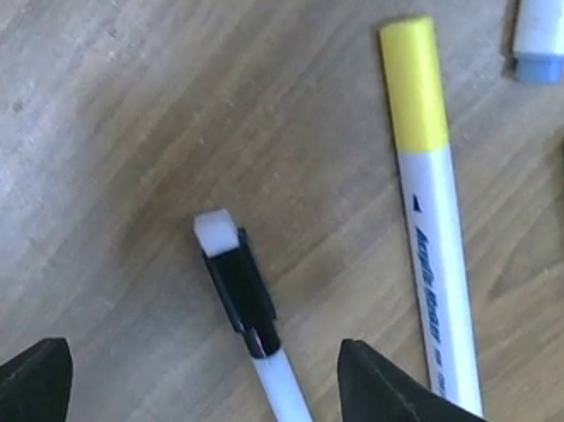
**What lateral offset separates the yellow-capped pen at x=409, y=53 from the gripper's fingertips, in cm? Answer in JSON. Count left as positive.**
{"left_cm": -4.8}

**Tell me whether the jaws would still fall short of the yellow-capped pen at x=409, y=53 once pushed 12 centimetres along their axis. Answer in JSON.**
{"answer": false}

